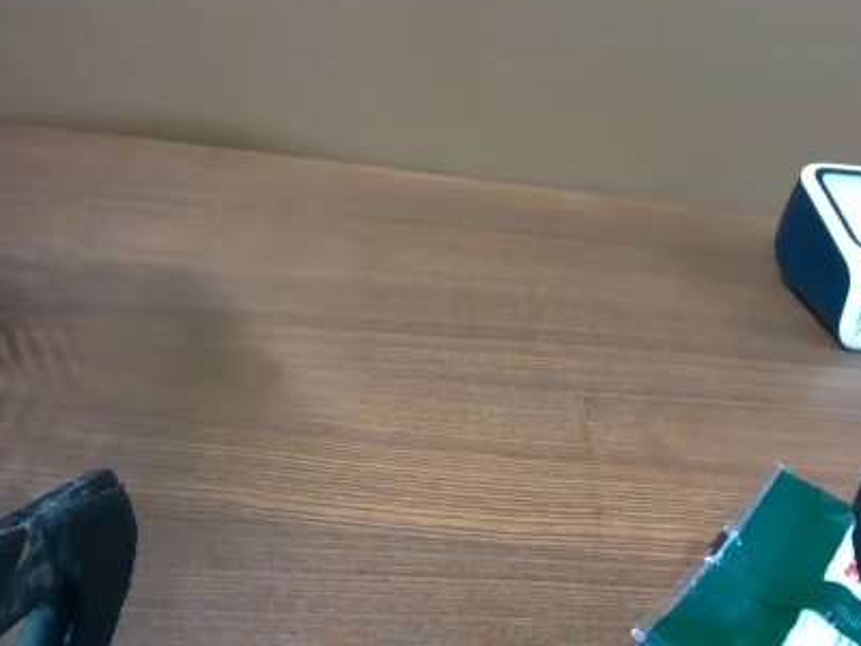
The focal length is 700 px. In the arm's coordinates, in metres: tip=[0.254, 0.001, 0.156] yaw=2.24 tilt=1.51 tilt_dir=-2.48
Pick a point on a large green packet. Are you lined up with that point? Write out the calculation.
Large green packet: pixel (767, 593)
Going straight down, the gripper lands: below the picture
Error right in the picture ~ 0.139 m
Error up in the picture ~ 0.117 m
Picture right, in the arm's axes = (cos(yaw), sin(yaw)) = (cos(2.24), sin(2.24)) = (-0.620, 0.784)
Picture up, in the arm's axes = (-sin(yaw), cos(yaw)) = (-0.784, -0.620)
Move = error right * picture right + error up * picture up = 0.139 * (-0.620, 0.784) + 0.117 * (-0.784, -0.620) = (-0.178, 0.036) m
Target = tip + move = (0.254, 0.001) + (-0.178, 0.036) = (0.076, 0.037) m
Length of the move = sqrt((-0.178)**2 + 0.036**2) = 0.182 m
Lined up (within 0.02 m)? 0.182 >= 0.02, so no
